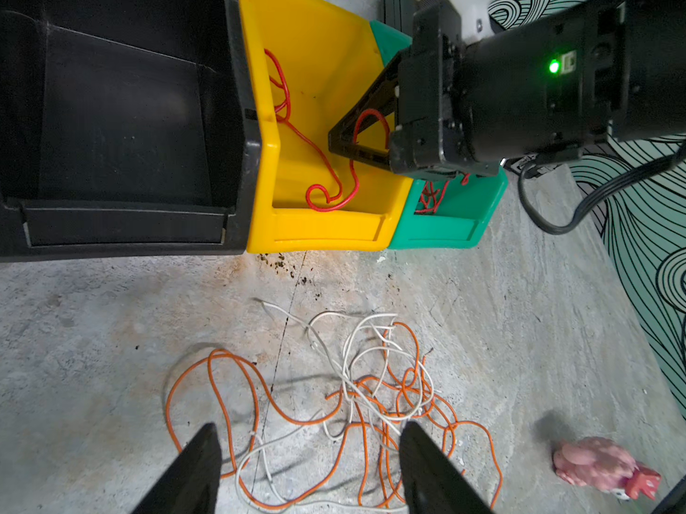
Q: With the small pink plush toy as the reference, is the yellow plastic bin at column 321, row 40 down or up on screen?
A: Up.
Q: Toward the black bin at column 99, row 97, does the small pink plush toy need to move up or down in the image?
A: Up.
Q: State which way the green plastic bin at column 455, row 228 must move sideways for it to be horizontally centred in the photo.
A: Left.
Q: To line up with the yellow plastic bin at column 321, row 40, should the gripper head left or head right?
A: Right.
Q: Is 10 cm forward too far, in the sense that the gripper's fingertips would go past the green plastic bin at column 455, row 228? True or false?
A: False.
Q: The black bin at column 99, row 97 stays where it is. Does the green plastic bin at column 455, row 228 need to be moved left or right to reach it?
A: Left.
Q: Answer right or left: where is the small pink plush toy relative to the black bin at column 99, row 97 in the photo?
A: Right.
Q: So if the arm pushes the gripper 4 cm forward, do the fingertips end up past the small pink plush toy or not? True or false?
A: False.
